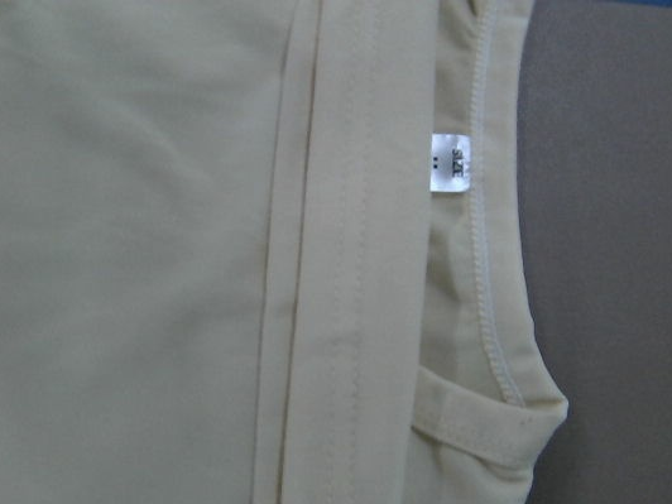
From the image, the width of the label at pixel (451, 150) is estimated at 0.012 m.
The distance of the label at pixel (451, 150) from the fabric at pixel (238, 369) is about 0.099 m.
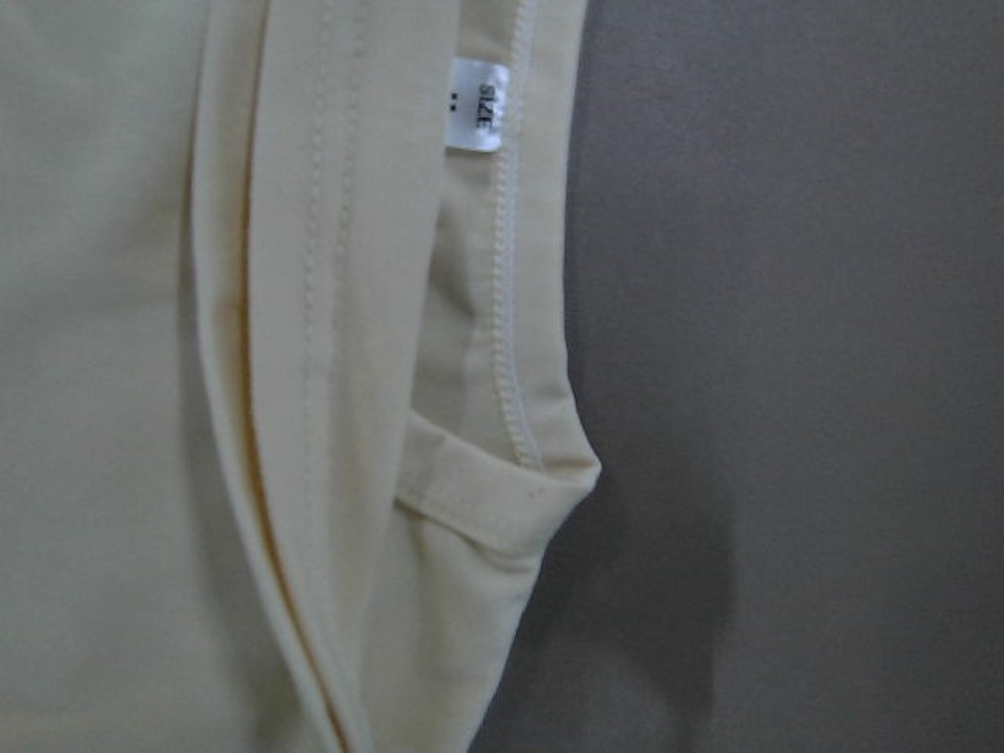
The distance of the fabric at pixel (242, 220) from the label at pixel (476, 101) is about 0.056 m.
